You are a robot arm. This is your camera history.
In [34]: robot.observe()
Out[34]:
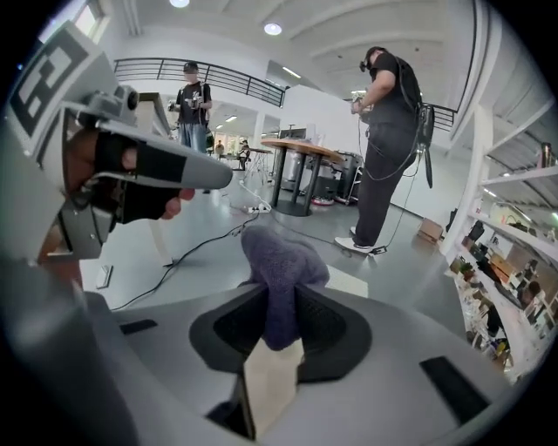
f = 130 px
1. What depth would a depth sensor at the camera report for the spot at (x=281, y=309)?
Roughly 10 centimetres.
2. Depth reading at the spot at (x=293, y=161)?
Roughly 239 centimetres.
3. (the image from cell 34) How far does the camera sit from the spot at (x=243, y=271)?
Roughly 66 centimetres.
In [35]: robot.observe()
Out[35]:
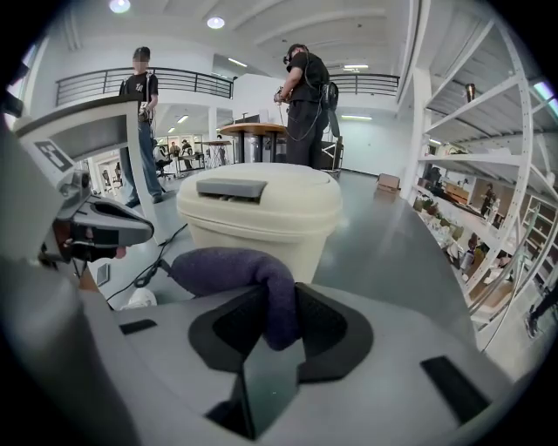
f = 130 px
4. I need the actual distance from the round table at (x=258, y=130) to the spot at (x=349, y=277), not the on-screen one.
Roughly 165 centimetres.
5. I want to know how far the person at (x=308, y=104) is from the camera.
Roughly 95 centimetres.
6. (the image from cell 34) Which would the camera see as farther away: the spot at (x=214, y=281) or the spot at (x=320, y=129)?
The spot at (x=320, y=129).
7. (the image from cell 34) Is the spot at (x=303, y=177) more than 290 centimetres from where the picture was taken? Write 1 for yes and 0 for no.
0
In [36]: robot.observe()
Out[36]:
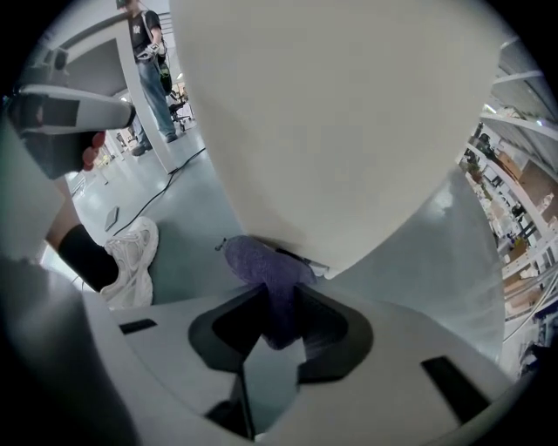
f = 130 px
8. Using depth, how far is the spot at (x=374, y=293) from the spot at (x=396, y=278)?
Roughly 8 centimetres.
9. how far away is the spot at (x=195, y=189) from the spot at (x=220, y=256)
Roughly 31 centimetres.
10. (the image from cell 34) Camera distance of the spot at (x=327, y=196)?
Roughly 210 centimetres.
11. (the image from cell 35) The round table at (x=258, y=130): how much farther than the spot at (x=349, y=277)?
Roughly 88 centimetres.
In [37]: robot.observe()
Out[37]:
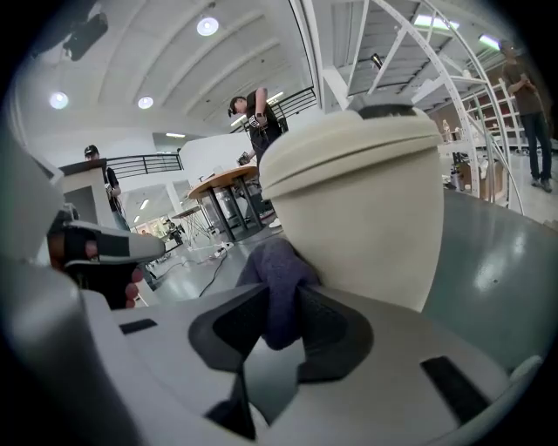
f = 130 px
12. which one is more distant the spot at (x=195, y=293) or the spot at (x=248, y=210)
The spot at (x=248, y=210).
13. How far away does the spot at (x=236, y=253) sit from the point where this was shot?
Roughly 113 centimetres.
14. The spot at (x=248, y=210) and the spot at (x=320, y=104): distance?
Roughly 436 centimetres.
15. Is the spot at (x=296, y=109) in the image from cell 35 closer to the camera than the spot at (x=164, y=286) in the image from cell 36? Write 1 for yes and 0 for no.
0
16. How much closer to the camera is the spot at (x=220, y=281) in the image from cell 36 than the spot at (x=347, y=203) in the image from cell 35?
109 centimetres.
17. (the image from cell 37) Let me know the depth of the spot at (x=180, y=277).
Roughly 102 centimetres.
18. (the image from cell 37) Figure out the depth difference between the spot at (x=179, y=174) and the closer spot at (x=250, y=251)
Roughly 342 centimetres.
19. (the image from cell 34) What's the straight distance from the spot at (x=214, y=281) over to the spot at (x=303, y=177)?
Roughly 205 centimetres.
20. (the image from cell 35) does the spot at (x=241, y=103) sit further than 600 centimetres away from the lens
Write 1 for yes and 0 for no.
0
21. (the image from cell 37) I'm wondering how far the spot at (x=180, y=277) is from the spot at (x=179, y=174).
Roughly 526 centimetres.
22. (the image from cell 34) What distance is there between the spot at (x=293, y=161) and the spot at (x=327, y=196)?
Roughly 94 centimetres.
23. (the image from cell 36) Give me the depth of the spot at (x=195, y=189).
Roughly 43 centimetres.
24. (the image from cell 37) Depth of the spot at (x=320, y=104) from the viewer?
Roughly 351 centimetres.
